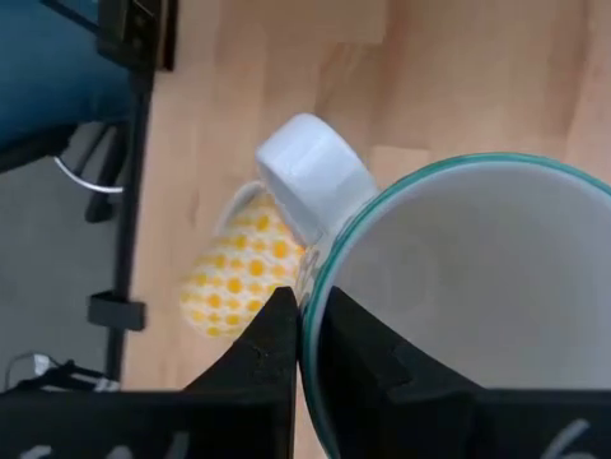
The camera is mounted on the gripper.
the point at (x=18, y=282) compared to the point at (x=153, y=162), nearer	The point at (x=153, y=162)
the point at (x=194, y=23)-the point at (x=14, y=125) closer to camera	The point at (x=194, y=23)
the point at (x=111, y=335) depth from viewpoint	38 cm
